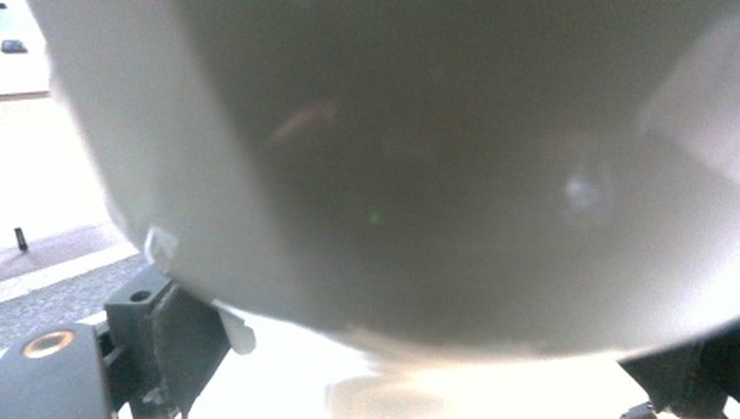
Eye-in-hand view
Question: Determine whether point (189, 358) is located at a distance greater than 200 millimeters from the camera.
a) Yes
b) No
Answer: b) No

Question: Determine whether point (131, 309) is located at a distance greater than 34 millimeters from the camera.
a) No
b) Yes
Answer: b) Yes

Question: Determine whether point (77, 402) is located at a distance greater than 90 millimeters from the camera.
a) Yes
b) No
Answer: b) No

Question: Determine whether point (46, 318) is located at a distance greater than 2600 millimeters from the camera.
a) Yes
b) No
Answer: b) No

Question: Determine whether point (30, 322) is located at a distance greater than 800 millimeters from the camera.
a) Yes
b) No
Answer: a) Yes

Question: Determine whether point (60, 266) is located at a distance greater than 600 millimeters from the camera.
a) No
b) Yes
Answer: b) Yes

